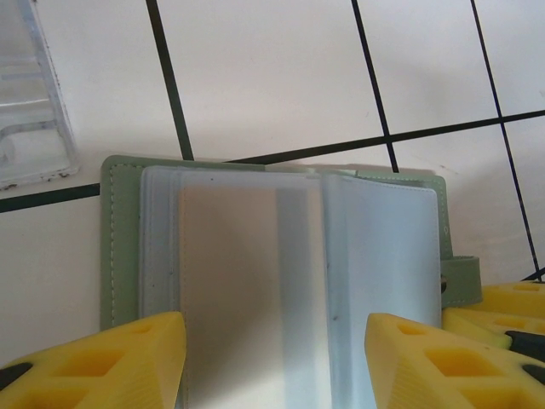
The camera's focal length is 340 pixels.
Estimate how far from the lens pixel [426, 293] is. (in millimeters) 149 mm
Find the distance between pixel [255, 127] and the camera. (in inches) 5.4 in
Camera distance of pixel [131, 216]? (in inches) 4.3 in
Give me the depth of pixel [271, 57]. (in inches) 5.6 in
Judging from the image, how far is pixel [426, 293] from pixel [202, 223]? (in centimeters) 10.4 cm
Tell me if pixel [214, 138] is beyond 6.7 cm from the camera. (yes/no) yes
